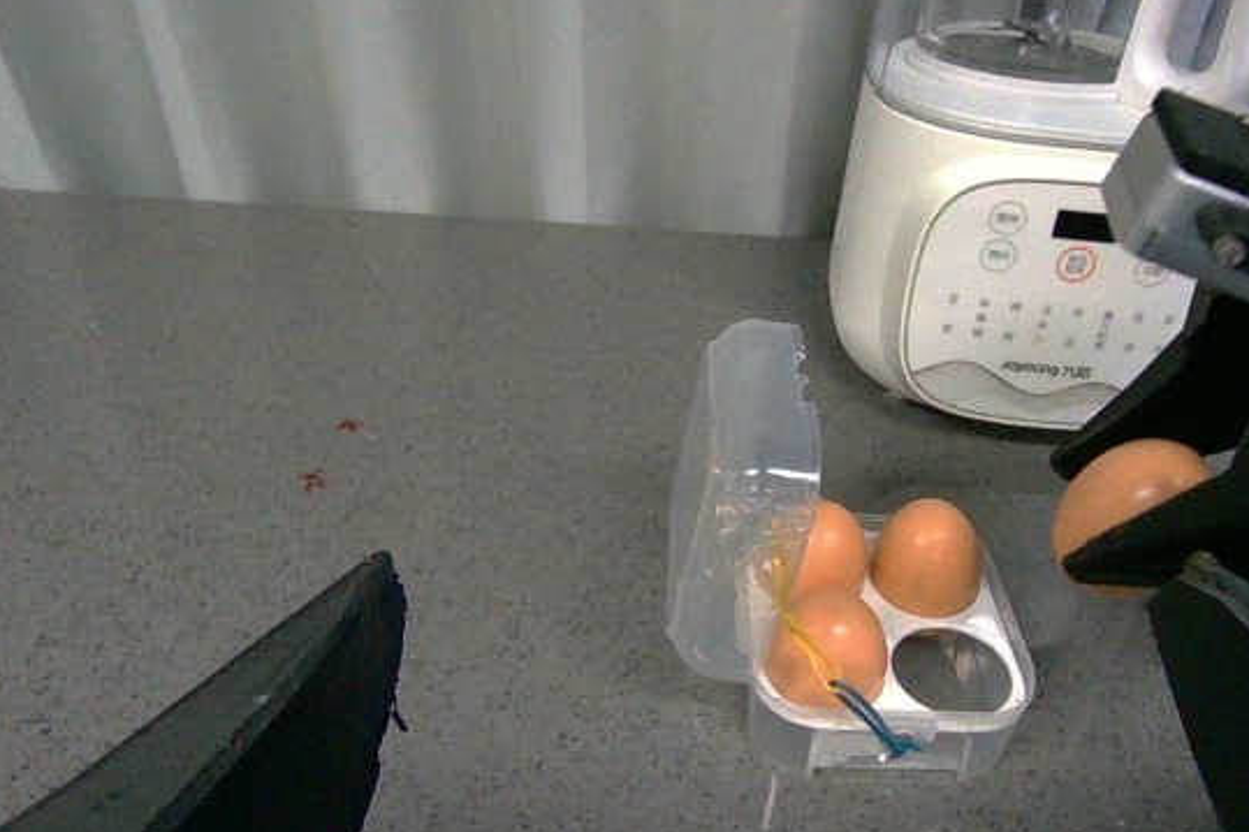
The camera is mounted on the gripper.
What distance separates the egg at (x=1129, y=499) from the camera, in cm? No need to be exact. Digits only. 26
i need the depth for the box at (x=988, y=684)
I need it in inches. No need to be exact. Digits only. 13
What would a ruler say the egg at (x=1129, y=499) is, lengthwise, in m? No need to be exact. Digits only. 0.04
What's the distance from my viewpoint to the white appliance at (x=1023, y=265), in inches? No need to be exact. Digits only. 17
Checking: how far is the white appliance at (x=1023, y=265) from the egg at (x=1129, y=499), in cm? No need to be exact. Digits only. 21
